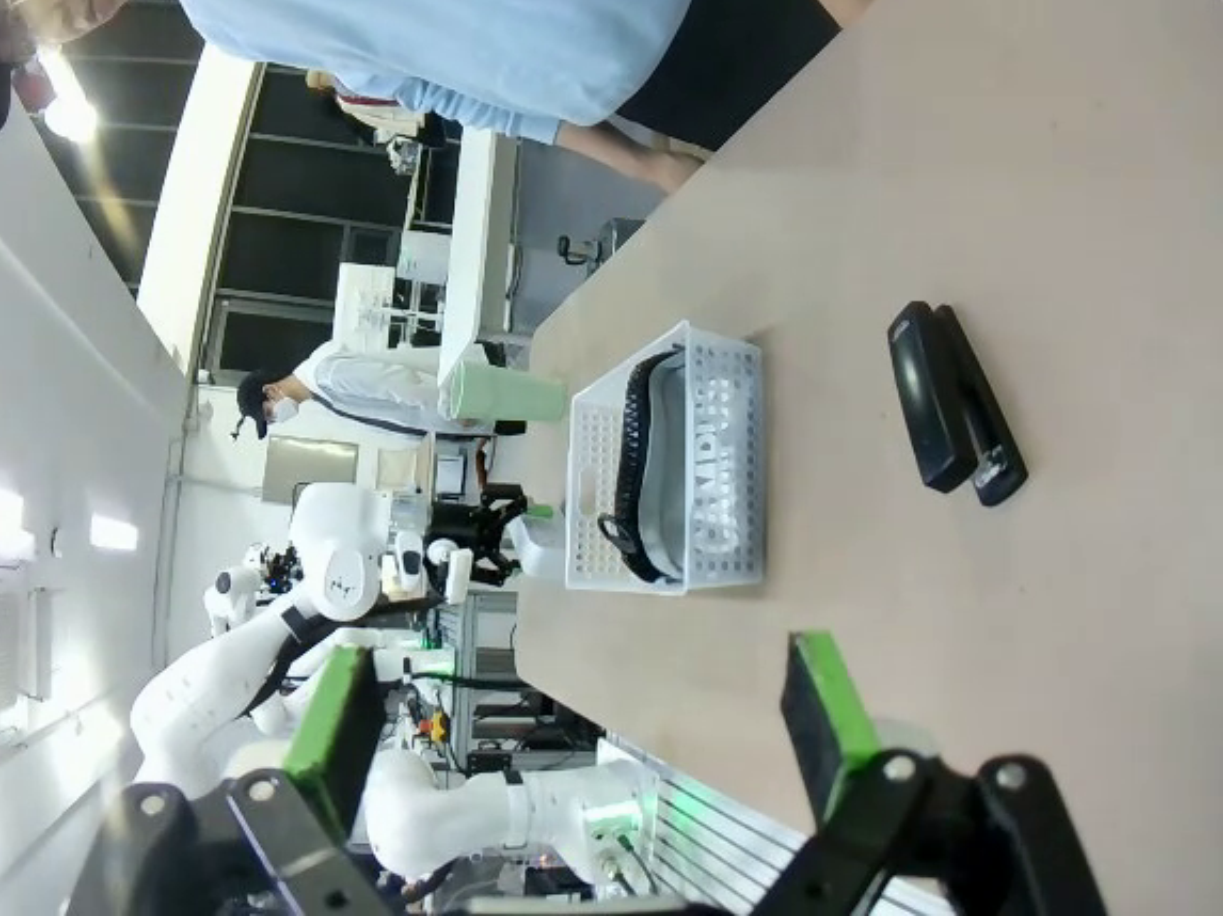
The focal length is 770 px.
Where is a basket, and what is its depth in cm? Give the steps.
Position in the image: (722, 498)
Edges: (665, 336), (665, 594)
Size in the image = 594 - 336 = 258 px
Actual size ≈ 21.2 cm
Depth = focal length × actual size / size in the image = 770 × 21.2 / 258 = 63.3 cm
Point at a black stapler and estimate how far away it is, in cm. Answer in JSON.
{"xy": [959, 434], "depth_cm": 34.5}
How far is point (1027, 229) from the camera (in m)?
0.35
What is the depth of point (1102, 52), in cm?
28.7
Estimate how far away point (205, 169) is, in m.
4.51
